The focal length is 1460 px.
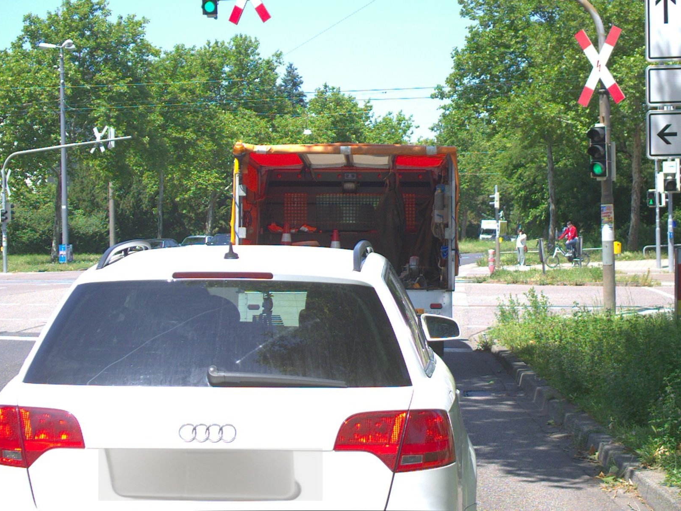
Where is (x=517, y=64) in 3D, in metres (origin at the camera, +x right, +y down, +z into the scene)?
(8.26, -8.89, 68.25)

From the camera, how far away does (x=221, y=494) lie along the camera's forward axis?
173 inches

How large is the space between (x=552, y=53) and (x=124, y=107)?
971 inches

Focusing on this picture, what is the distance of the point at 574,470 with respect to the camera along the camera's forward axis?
9360 millimetres

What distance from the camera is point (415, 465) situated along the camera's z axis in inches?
175

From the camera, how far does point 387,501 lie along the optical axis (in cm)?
445

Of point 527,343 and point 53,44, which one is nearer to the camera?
point 527,343

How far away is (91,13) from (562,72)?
86.3ft

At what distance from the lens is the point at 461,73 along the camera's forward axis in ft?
234

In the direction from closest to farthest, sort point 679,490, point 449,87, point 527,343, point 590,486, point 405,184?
1. point 679,490
2. point 590,486
3. point 405,184
4. point 527,343
5. point 449,87

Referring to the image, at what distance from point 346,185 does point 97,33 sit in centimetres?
6241

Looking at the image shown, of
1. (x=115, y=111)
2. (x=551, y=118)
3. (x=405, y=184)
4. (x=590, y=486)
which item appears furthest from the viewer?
(x=115, y=111)

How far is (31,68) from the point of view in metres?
73.6

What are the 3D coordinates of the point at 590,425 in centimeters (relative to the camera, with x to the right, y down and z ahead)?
(181, 122, 1059)

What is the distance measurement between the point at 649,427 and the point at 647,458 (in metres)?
0.96

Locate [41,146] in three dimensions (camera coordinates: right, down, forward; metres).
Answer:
(-15.28, -5.51, 74.11)

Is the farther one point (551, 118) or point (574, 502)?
point (551, 118)

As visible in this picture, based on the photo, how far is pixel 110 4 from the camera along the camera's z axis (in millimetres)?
77130

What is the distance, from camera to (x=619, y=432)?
10.0m

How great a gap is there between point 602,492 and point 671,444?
0.64 meters

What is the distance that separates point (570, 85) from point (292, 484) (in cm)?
6110

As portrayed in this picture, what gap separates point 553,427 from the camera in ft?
37.7

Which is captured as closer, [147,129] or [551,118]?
[551,118]
